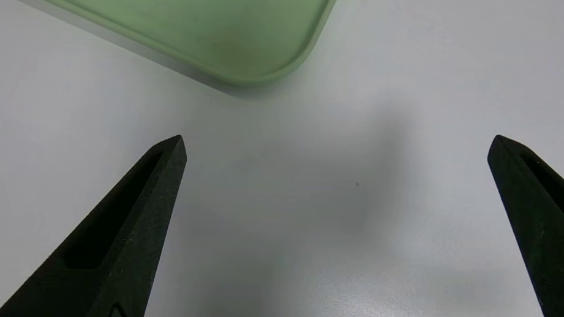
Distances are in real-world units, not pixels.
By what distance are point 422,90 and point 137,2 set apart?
15.4 cm

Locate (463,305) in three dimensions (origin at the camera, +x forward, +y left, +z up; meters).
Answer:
(0.187, -0.089, -0.072)

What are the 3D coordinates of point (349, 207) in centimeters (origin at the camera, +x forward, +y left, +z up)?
(19.5, -3.4, -2.4)

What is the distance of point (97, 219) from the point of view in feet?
0.279

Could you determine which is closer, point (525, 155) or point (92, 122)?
point (525, 155)

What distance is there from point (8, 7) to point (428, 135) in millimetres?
224

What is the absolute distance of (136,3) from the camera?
207 mm

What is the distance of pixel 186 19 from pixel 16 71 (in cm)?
8.8

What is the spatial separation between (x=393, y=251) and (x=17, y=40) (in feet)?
0.709

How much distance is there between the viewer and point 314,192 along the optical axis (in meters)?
0.196

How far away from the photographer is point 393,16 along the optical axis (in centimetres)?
20.9

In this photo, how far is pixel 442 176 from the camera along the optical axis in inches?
7.75

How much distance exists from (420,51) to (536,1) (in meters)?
0.073

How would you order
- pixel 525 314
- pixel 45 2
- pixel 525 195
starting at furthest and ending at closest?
pixel 45 2 → pixel 525 314 → pixel 525 195

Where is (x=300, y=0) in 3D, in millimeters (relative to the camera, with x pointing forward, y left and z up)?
(208, -10, 82)

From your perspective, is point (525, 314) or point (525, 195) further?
point (525, 314)

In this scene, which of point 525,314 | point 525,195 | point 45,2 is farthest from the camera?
point 45,2

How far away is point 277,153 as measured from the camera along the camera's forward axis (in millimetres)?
199

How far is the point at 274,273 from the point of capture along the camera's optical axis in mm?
190

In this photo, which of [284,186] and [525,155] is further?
[284,186]

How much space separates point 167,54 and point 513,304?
0.212 m

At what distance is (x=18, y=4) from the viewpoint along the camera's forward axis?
0.209 meters

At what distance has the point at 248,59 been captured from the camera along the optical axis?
20.4 cm
